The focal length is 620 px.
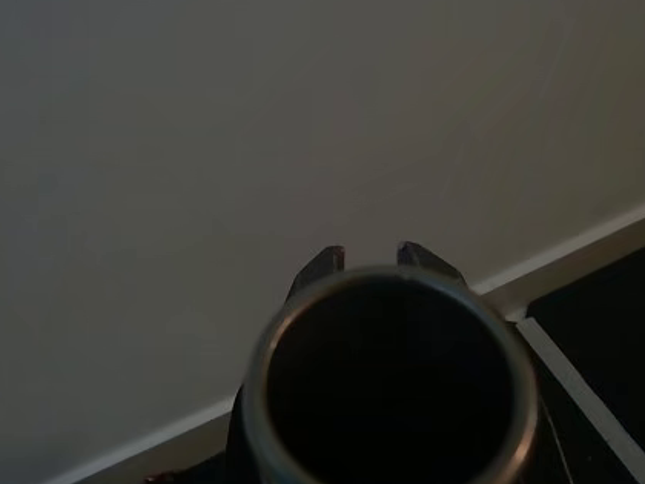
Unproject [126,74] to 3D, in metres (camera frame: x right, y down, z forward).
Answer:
(-0.103, -0.088, 0.321)

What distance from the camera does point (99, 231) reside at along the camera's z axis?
384mm

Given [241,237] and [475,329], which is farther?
[241,237]

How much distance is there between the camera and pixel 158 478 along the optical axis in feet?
1.950

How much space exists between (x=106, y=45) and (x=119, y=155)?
69mm

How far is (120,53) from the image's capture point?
31.2 centimetres

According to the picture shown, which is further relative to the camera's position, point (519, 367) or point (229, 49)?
point (229, 49)

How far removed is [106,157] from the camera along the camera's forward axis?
0.350 metres

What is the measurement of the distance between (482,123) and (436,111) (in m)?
0.051

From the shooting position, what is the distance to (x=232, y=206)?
1.369ft

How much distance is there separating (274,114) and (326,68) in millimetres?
43

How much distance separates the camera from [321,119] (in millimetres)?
401

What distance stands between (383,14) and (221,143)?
0.127 meters

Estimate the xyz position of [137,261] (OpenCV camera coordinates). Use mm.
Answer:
(-123, 13, 414)

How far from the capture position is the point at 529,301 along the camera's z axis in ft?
2.352

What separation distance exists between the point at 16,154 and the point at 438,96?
275 mm

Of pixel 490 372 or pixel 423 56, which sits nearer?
pixel 490 372

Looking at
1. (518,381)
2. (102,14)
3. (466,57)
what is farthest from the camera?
(466,57)

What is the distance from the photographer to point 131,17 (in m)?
0.302

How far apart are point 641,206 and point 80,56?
0.652 m

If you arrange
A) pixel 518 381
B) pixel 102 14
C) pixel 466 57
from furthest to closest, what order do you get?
pixel 466 57 → pixel 102 14 → pixel 518 381

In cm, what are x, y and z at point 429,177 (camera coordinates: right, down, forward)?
(8.5, -5.2, 48.8)

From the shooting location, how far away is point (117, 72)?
0.318 metres
